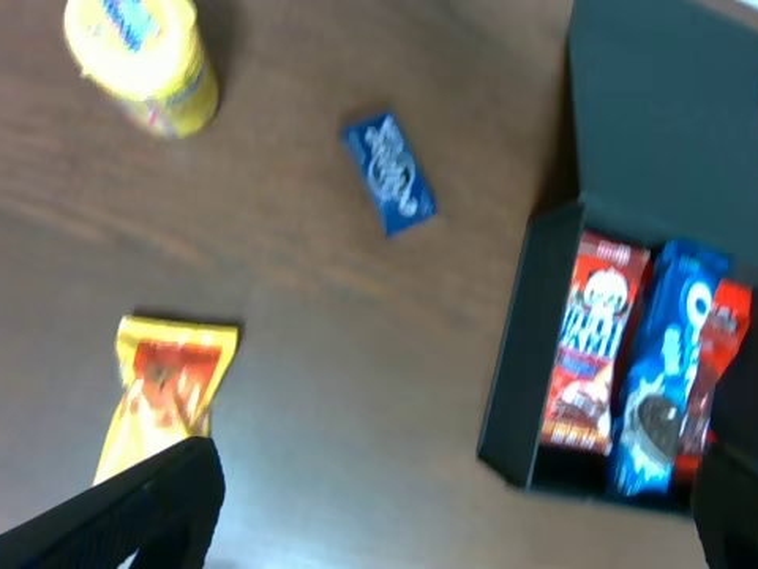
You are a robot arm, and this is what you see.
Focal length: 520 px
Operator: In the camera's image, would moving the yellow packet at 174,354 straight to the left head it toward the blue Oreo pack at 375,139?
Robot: No.
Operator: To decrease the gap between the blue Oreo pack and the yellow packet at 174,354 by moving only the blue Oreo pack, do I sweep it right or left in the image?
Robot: Left.
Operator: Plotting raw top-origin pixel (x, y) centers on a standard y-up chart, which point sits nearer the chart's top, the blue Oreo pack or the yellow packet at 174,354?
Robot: The yellow packet.
